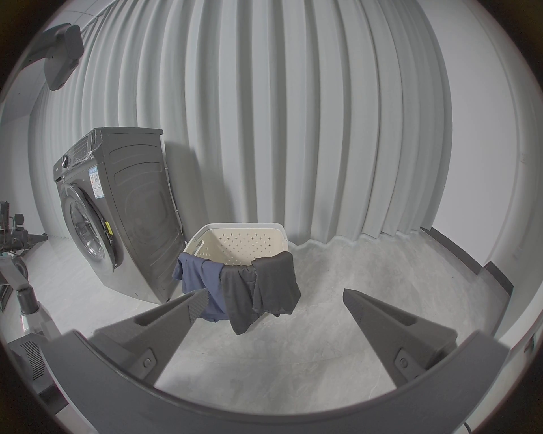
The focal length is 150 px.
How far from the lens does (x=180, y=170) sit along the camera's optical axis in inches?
32.03

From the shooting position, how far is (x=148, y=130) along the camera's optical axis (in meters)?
0.496

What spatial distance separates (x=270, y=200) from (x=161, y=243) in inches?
25.67

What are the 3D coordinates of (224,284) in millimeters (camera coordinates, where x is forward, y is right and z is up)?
(446, -157, -222)

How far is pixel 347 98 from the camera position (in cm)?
66.8

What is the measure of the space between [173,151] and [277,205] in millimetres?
738

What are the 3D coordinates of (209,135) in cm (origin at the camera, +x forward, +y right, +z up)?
(75.2, -36.4, 47.6)

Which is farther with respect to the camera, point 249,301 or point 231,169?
point 231,169

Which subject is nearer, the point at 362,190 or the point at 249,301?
the point at 249,301

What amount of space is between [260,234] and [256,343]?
1.559ft

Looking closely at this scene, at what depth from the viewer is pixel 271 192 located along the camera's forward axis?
86.7 centimetres

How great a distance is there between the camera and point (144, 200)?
1.710 ft

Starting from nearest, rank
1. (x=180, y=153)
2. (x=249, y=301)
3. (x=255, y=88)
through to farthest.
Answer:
(x=249, y=301) < (x=255, y=88) < (x=180, y=153)

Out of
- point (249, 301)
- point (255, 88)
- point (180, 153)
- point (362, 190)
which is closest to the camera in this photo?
point (249, 301)

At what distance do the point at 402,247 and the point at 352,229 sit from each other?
0.516 meters

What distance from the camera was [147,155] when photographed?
518 mm

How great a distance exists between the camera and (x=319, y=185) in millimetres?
936

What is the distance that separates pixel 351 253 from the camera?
98.1 centimetres

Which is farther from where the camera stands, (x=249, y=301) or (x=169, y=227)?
(x=169, y=227)

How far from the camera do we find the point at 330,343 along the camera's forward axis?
1.510 feet

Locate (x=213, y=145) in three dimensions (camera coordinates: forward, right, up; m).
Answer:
(0.794, -0.347, 0.430)

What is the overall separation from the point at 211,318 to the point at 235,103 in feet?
3.496

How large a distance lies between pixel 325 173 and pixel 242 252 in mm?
684
